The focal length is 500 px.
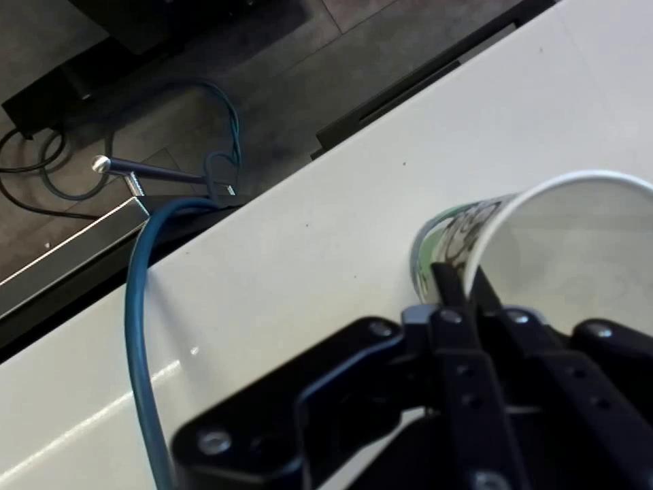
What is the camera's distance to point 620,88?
0.27 meters

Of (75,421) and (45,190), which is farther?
(45,190)

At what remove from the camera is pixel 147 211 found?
1.052ft

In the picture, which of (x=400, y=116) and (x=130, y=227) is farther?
(x=130, y=227)

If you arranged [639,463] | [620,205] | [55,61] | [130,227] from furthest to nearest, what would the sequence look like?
[55,61] > [130,227] > [620,205] > [639,463]

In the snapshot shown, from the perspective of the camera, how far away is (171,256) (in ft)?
0.90

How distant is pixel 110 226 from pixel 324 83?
0.85 m

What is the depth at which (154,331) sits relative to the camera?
0.28 metres

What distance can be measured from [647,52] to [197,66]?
3.174 ft

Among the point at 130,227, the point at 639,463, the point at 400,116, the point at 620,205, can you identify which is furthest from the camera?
the point at 130,227

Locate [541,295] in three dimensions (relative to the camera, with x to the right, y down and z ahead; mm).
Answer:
(95, 22, 215)

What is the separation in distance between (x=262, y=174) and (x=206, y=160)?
4.77 inches

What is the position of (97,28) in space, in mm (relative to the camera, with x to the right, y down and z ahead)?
(-467, -443, 1064)

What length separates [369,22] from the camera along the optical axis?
1.08 meters

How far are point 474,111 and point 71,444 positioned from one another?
0.930 ft

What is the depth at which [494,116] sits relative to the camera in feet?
0.89

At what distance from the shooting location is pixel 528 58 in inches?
10.61

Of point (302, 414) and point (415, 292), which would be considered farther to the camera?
point (415, 292)

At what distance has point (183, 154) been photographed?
1101mm

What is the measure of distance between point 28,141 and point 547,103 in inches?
43.45

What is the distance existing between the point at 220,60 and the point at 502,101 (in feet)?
3.04

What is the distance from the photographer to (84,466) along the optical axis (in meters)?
0.28

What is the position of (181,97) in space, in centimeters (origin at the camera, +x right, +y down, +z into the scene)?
(-30.5, -31.3, 108.9)
